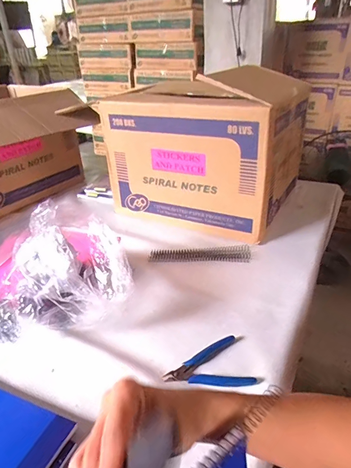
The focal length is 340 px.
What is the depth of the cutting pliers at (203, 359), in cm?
48.5
